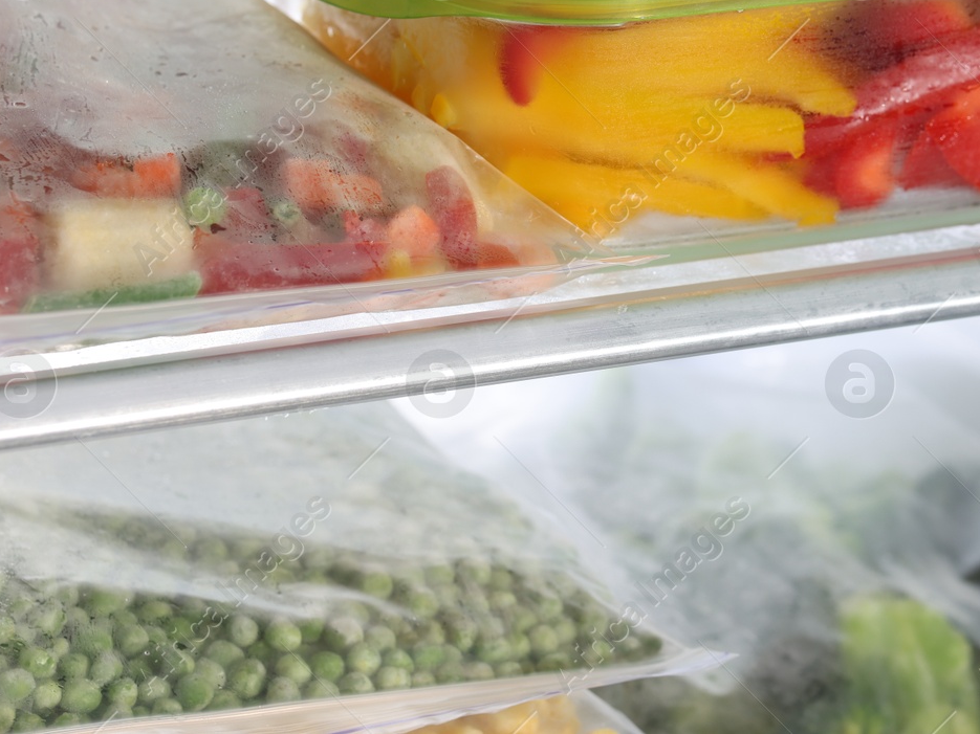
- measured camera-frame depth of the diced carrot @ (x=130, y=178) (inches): 17
